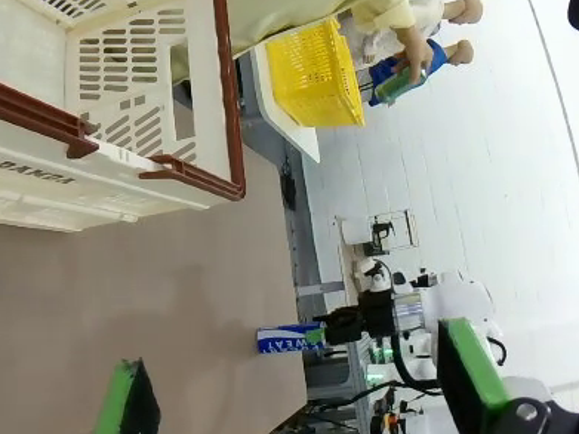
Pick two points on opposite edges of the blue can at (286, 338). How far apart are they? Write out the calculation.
Actual size ~ 12.4 cm
Edge pixels: (258, 340), (323, 336)
Size in pixels = sqrt((323 - 258)**2 + (340 - 336)**2) = 65 px
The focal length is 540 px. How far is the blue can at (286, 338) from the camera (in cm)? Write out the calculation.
Distance = focal length * actual size / size in pixels = 540 * 12.4 / 65 = 103.0 cm
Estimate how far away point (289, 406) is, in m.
1.10
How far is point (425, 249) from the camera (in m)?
4.33
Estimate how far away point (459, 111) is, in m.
4.34
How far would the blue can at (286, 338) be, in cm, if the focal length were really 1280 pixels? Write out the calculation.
Distance = focal length * actual size / size in pixels = 1280 * 12.4 / 65 = 244.2 cm
